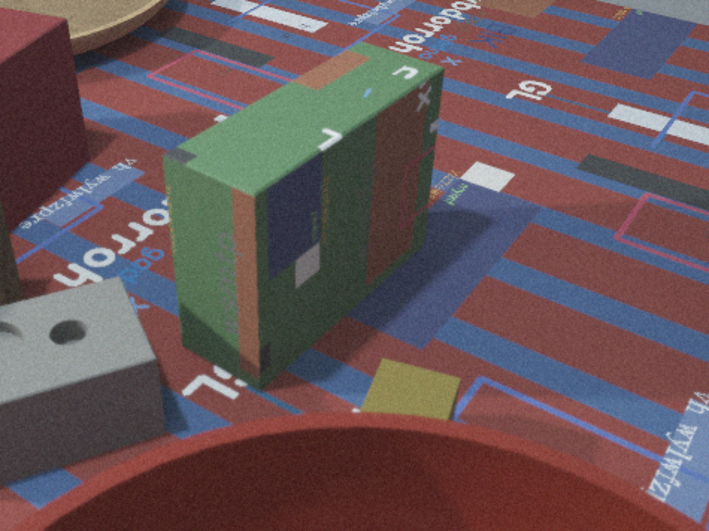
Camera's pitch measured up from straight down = 52°
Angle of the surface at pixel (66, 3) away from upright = 90°
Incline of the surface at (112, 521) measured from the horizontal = 85°
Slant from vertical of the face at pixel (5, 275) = 1°
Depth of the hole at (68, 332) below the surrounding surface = 1 cm
